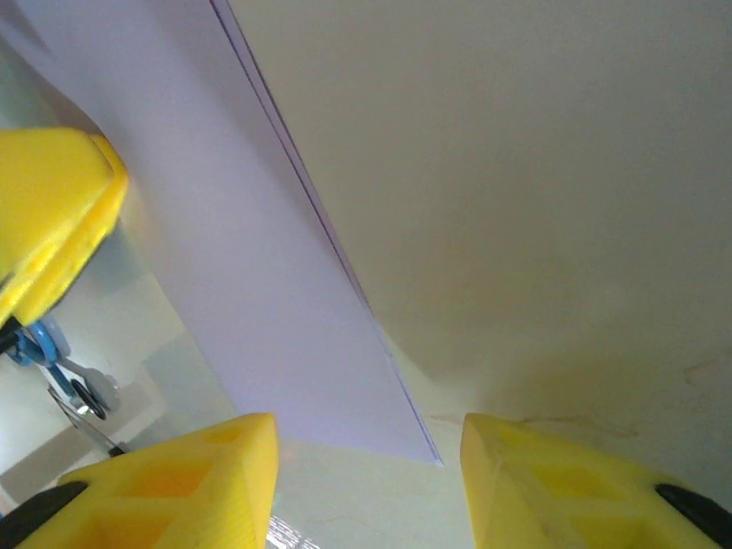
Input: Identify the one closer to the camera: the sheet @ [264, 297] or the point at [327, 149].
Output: point at [327, 149]
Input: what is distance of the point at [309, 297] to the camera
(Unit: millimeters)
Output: 109
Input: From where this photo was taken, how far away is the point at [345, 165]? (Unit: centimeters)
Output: 8.0
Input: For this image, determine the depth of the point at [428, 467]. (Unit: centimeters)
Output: 11.6
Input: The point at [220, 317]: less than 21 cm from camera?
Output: Yes
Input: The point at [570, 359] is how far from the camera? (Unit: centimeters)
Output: 7.2
